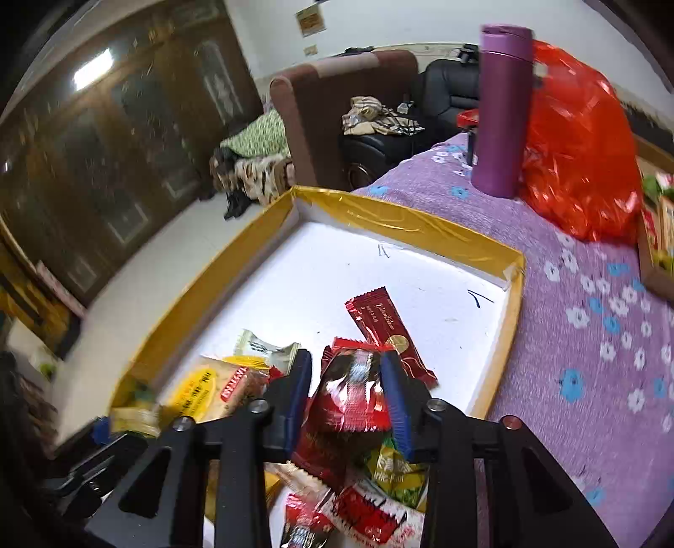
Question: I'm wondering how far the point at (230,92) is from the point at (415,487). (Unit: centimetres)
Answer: About 329.8 centimetres.

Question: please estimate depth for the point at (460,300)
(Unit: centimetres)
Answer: About 18.8 centimetres.

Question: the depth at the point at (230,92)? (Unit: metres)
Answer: About 2.072 metres.

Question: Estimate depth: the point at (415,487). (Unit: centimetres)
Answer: About 9.4 centimetres.

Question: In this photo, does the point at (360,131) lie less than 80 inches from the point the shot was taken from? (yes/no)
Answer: Yes.

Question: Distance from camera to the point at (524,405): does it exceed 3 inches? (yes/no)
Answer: Yes.

